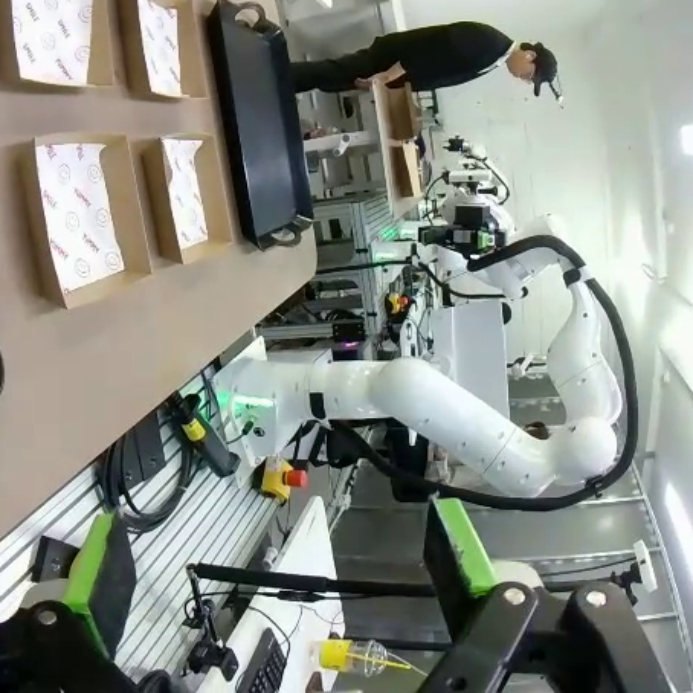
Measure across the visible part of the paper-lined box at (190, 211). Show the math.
Real span ≈ 15.3 cm
Endpoints: (176, 136), (199, 258)
Apparent span = sqrt((199 - 176)^2 + (258 - 136)^2) = 124 px
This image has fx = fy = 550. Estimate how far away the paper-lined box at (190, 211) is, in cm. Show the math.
Depth = focal length * real span / apparent span = 550 * 15.3 / 124 = 67.9 cm
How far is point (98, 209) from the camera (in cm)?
50.4
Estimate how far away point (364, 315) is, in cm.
265.1
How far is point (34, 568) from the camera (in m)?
0.556
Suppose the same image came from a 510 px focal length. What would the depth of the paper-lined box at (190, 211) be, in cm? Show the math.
Depth = focal length * real span / apparent span = 510 * 15.3 / 124 = 62.9 cm
